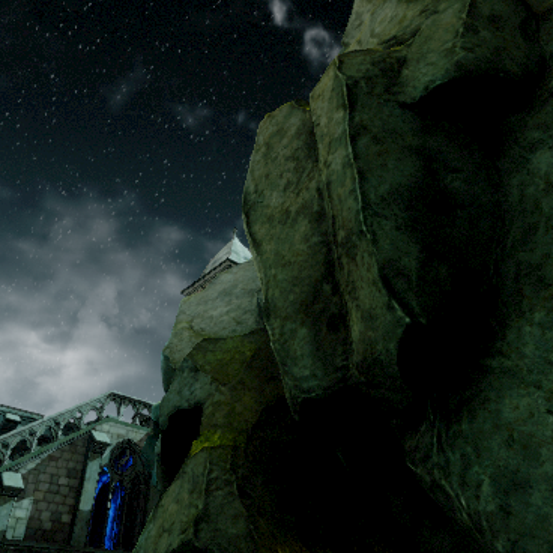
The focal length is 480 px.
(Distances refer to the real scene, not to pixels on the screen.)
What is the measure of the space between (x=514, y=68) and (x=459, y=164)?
1399 mm

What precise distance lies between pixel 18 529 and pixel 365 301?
63.0 feet

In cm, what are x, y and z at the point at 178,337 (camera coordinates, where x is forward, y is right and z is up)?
(1374, -283, -172)

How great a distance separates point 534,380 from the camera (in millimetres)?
4353

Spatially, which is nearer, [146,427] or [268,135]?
[268,135]

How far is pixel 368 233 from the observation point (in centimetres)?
504

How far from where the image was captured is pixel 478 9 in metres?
6.27

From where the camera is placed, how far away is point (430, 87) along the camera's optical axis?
5832mm

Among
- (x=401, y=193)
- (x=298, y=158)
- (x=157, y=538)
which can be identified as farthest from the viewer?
(x=298, y=158)

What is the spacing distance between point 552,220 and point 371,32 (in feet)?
16.3

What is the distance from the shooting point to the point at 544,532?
12.4 ft

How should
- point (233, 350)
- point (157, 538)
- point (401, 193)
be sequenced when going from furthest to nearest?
point (233, 350)
point (157, 538)
point (401, 193)

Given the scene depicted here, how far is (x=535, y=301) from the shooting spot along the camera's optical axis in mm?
4645

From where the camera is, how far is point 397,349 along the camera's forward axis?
15.1ft

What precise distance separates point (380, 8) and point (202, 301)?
31.0 ft

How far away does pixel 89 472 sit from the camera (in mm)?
20459

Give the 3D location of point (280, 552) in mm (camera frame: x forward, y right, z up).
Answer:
(5524, 33, -3082)

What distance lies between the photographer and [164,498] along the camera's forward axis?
656 centimetres

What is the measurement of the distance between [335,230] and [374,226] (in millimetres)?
701

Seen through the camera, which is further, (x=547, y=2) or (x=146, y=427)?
(x=146, y=427)

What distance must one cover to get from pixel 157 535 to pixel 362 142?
5.58 metres

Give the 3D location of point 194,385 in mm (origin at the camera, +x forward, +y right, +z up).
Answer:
(8346, -1427, -1869)

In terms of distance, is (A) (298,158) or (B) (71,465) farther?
(B) (71,465)
